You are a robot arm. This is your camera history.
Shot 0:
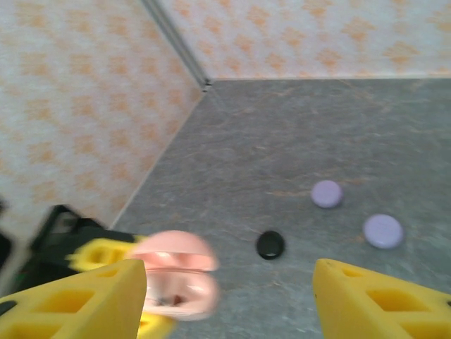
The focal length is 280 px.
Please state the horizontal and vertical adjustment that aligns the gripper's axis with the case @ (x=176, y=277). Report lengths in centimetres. left 2.8, down 4.5
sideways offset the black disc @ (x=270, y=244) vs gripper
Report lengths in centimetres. right 6.9
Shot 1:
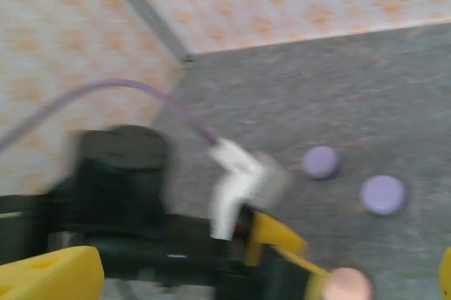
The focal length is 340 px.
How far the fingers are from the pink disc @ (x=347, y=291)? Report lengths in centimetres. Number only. 30.4
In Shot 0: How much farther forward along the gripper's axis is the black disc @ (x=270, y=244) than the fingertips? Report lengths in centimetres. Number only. 28.6
